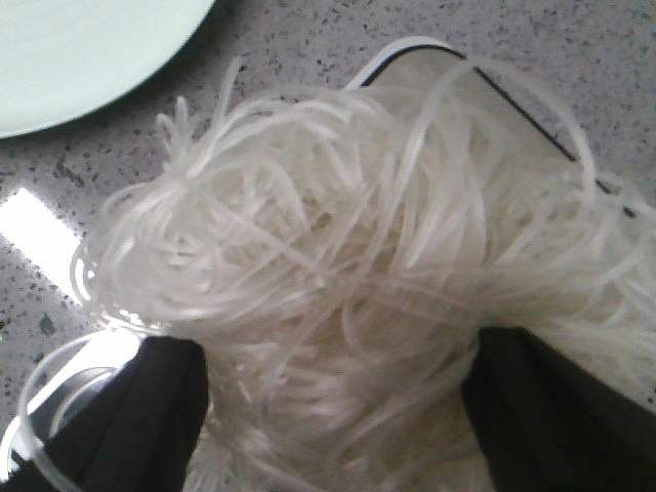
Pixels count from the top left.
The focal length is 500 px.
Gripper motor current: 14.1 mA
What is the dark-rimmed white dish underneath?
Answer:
It is under a heap of pale, tangled strands.
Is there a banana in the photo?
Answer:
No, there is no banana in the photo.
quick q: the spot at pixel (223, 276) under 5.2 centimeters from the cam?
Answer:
nope
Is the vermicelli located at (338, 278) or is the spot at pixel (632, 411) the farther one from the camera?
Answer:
the vermicelli located at (338, 278)
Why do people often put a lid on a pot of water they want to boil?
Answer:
A lid keeps the heat in, so the water boils sooner.
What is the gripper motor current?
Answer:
The gripper motor current is 14.1 mA.
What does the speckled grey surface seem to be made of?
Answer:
It seems to be made of stone, such as granite, or something made to look like it.
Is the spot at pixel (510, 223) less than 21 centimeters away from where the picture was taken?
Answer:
yep
